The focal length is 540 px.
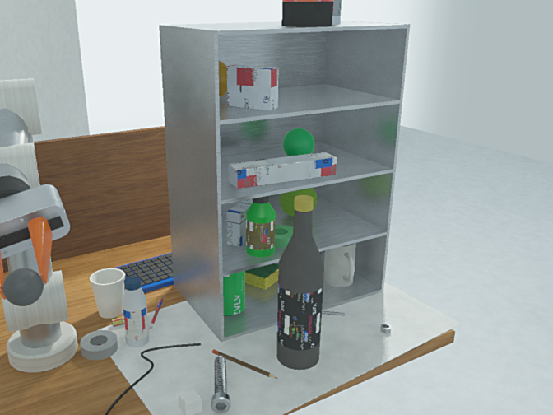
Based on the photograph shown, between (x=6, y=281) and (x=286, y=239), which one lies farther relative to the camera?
(x=286, y=239)

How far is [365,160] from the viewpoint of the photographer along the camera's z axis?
1.150m

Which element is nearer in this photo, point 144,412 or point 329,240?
point 144,412

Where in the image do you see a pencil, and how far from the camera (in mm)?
(243, 364), 940 mm

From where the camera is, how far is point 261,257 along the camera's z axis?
1022 millimetres

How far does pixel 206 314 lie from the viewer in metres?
1.052

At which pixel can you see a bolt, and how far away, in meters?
[220,389], 0.851 meters

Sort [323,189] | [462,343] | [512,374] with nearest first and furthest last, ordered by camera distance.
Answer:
[323,189] → [512,374] → [462,343]

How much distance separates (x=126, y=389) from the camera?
870mm

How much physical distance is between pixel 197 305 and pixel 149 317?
10.1cm

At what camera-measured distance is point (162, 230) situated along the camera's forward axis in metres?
1.442

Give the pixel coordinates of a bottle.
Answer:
[260,228]

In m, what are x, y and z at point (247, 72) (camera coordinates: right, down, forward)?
(-0.051, -0.234, 0.938)

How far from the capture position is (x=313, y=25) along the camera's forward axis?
0.913 meters

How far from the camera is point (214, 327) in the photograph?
3.362ft

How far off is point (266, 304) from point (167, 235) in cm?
44.6

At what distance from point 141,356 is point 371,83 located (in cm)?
69.0

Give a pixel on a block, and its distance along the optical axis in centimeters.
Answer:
(190, 402), 81.8 centimeters

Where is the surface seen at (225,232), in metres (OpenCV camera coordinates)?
(-0.107, 0.052, 1.127)

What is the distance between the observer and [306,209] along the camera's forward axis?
0.859 m

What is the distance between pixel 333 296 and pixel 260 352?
0.243m
